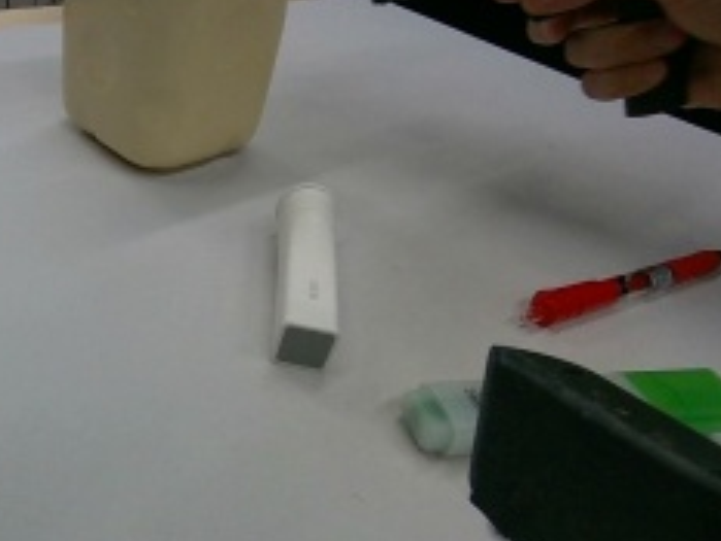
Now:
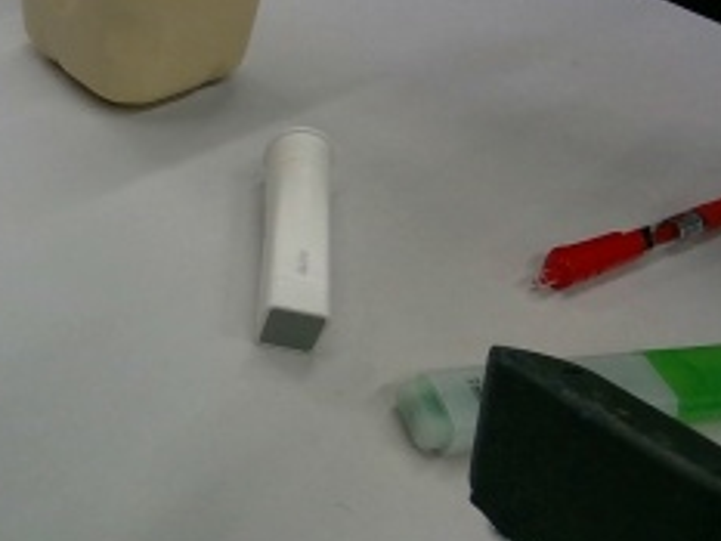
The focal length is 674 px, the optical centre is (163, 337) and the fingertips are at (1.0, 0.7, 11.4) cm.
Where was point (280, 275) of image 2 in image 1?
[293, 299]
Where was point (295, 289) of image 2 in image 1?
[308, 310]
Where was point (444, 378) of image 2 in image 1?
[443, 388]
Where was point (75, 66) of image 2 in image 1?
[109, 135]
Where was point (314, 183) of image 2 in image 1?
[321, 228]
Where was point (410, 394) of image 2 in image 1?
[413, 402]
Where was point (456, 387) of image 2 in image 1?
[454, 395]
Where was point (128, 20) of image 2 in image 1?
[158, 93]
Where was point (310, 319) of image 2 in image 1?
[322, 337]
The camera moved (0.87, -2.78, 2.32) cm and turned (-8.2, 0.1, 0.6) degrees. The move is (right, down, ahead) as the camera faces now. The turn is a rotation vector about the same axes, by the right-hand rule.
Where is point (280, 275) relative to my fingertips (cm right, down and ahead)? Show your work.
Match in image 1: (293, 299)
Lens distortion: small
Without the rotation = (293, 299) rotated by (8.2, -0.1, -0.6) degrees = (293, 199)
Parallax in y = 199 - 275 = -76 px
Pixels from centre = 199 - 337 = -138 px
Depth = (focal length · move down - pixels from centre · move ahead) / parallax = (674 · (-2.78) - (-138) · 2.32) / (-76) = (-1873.72 - (-320.16)) / (-76) = -1553.56 / (-76) = 20.4 cm
Right of the camera = (x - centre x) · depth / focal length = (280 - 163) · 20.4 / 674 = 3.5 cm
Down from the camera = (y - centre y) · depth / focal length = (275 - 337) · 20.4 / 674 = -1.9 cm
From the fingertips = (right, down, depth) - fingertips = (3.5, -1.9, 20.4) - (1.0, 0.7, 11.4) = (2.5, -2.6, 9.0) cm
Between the fingers? no
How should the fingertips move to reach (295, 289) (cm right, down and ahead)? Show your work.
Match in image 1: (308, 310)
Lens distortion: small
Without the rotation = (308, 310) rotated by (8.2, -0.1, -0.6) degrees = (308, 211)
Parallax in y = 211 - 289 = -78 px
Pixels from centre = 211 - 337 = -126 px
Depth = (focal length · move down - pixels from centre · move ahead) / parallax = (674 · (-2.78) - (-126) · 2.32) / (-78) = (-1873.72 - (-292.32)) / (-78) = -1581.4 / (-78) = 20.3 cm
Right of the camera = (x - centre x) · depth / focal length = (295 - 163) · 20.3 / 674 = 4.0 cm
Down from the camera = (y - centre y) · depth / focal length = (289 - 337) · 20.3 / 674 = -1.4 cm
From the fingertips = (right, down, depth) - fingertips = (4.0, -1.4, 20.3) - (1.0, 0.7, 11.4) = (3.0, -2.1, 8.9) cm
Between the fingers? no
